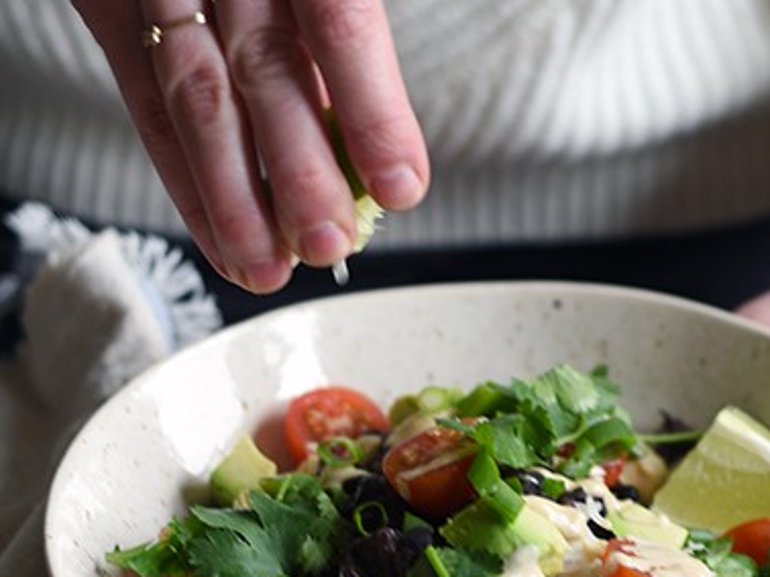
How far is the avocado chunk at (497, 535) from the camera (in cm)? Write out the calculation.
Opposite edges: (447, 520), (568, 551)
True size ≈ 2.7 cm
Apparent size = sqrt((568 - 447)^2 + (551 - 520)^2) = 125 px
Focal length ≈ 2470 px
Depth = focal length * true size / apparent size = 2470 * 2.7 / 125 = 53.4 cm
